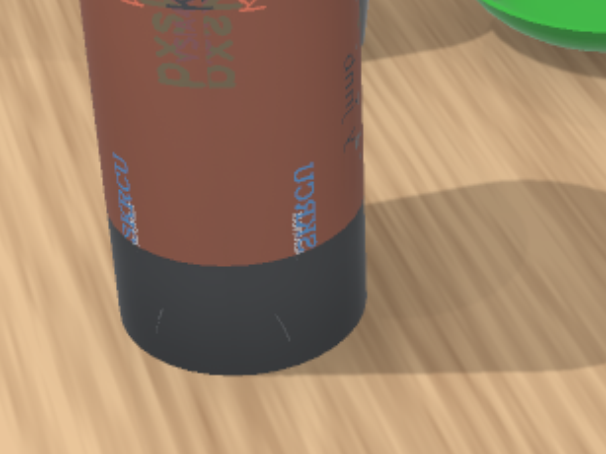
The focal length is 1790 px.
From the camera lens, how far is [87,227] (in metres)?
0.599

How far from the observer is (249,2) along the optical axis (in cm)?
46.4

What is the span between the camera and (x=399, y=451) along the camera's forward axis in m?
0.502

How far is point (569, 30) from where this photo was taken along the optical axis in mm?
651

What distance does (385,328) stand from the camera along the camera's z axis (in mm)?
548

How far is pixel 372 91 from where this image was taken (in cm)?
66.5
